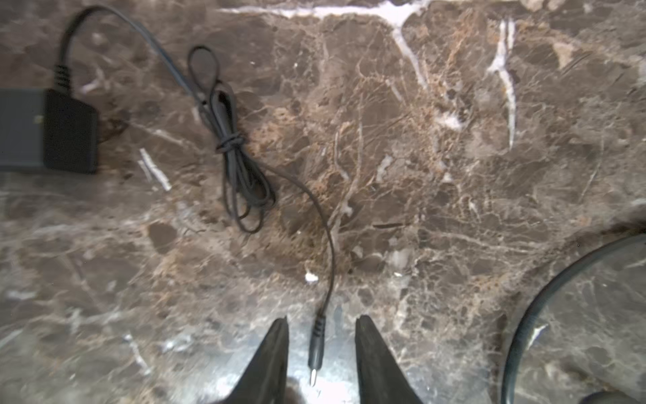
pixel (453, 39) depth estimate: 13.3 centimetres
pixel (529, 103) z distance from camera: 13.4 centimetres
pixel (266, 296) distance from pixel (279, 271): 1.5 centimetres
